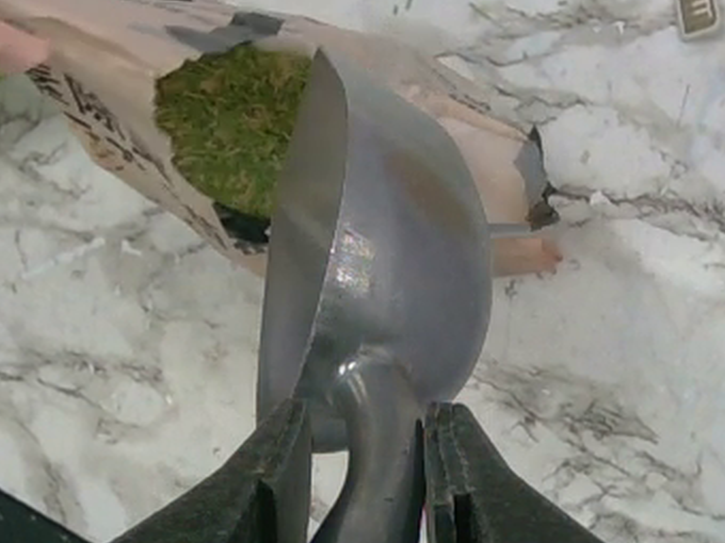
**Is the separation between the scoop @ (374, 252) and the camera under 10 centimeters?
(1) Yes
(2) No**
2

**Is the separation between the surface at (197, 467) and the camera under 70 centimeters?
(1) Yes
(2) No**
1

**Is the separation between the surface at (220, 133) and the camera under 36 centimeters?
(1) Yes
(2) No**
1

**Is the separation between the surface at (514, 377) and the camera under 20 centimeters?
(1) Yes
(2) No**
2

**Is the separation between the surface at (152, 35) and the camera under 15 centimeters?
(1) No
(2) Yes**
1

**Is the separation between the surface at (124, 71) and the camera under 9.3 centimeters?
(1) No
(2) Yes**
1

